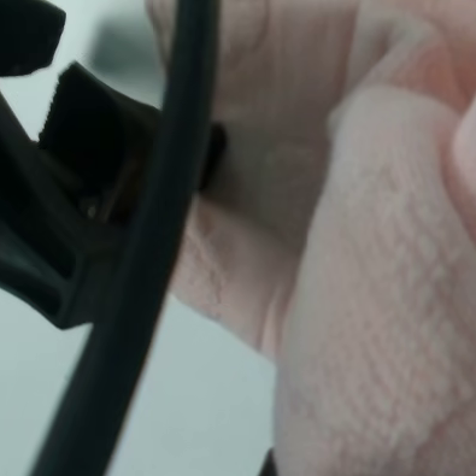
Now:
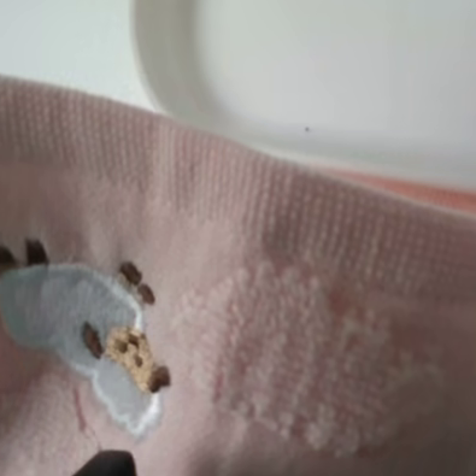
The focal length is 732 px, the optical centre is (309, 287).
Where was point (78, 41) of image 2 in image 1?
out of view
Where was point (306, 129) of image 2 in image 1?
out of view
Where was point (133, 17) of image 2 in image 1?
out of view
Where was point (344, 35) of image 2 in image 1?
out of view
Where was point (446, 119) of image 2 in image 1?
out of view
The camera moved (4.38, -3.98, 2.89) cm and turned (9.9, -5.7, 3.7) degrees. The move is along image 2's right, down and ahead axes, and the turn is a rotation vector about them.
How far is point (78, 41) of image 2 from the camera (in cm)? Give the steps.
Match in image 1: out of view, so can't triangulate
Depth ≈ 20.7 cm
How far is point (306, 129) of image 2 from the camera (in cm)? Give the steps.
Match in image 1: out of view, so can't triangulate
Depth ≈ 16.3 cm
